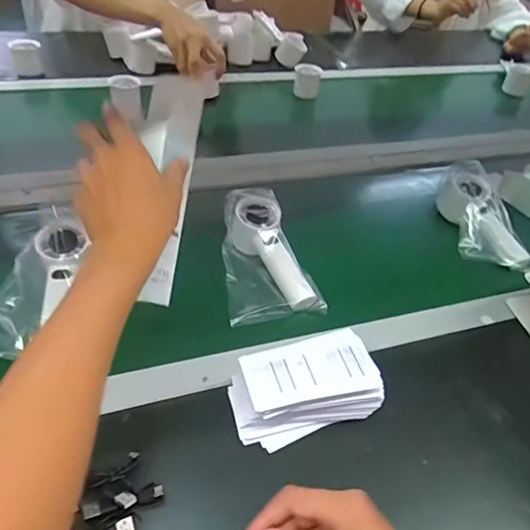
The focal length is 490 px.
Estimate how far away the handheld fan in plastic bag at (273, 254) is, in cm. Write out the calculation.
Edge pixels: (264, 187), (264, 322)
Real size ≈ 16.3 cm
Size in pixels = 322 − 187 = 135 px
Depth = focal length × real size / size in pixels = 490 × 16.3 / 135 = 59.2 cm
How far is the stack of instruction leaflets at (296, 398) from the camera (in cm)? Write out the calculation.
Edge pixels: (232, 411), (379, 370)
Real size ≈ 14.2 cm
Size in pixels = √((379 − 232)² + (411 − 370)²) = 153 px
Depth = focal length × real size / size in pixels = 490 × 14.2 / 153 = 45.5 cm
